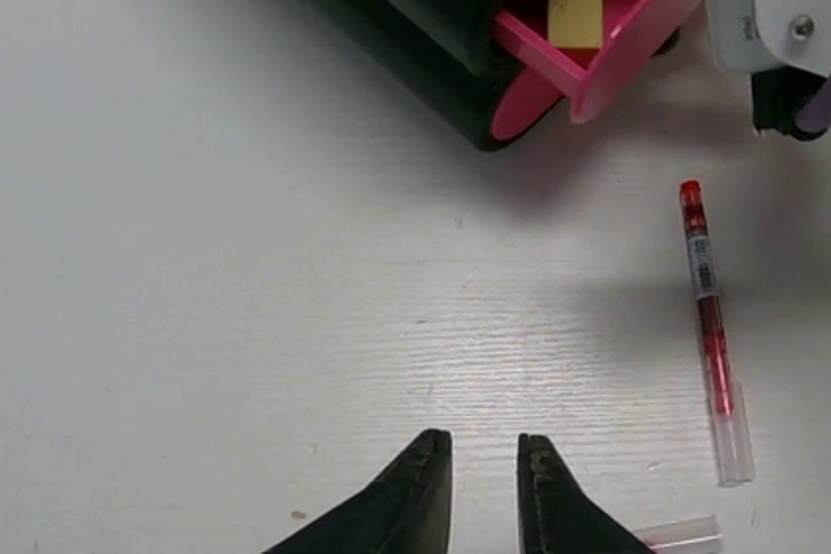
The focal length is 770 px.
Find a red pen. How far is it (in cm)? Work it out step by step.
Position in the image: (732, 453)
Edge pixels: (696, 182), (737, 483)
Size in the image = √((737 − 696)² + (483 − 182)²) = 304 px
Actual size ≈ 14.2 cm
Depth = focal length × actual size / size in the image = 770 × 14.2 / 304 = 36.0 cm
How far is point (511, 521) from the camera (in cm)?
33.3
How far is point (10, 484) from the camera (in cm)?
33.6
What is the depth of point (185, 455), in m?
0.34
